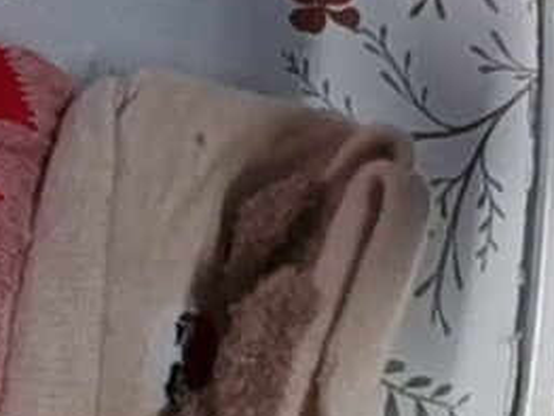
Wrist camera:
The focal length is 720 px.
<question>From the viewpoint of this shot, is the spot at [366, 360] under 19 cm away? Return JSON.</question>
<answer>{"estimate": true}</answer>
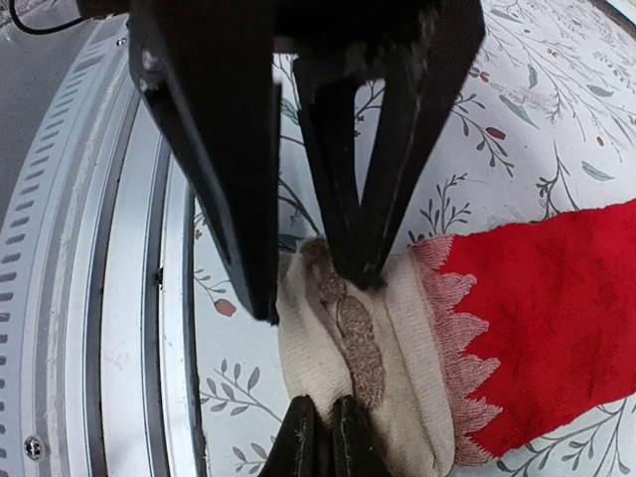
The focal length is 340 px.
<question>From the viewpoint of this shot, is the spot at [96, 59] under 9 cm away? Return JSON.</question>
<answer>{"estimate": false}</answer>
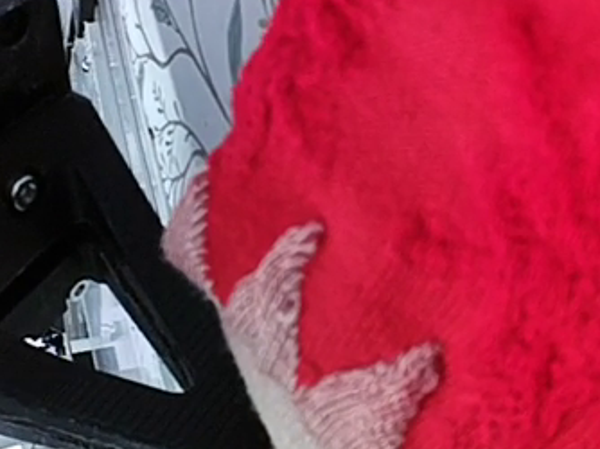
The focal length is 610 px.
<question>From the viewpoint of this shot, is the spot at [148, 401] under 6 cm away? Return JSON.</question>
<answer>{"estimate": false}</answer>
